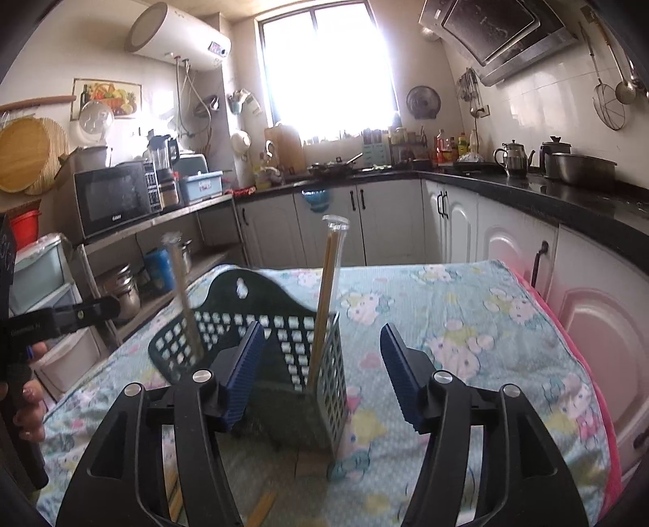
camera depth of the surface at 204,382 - 0.07 m
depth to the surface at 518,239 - 0.44 m
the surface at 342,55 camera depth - 1.65 m
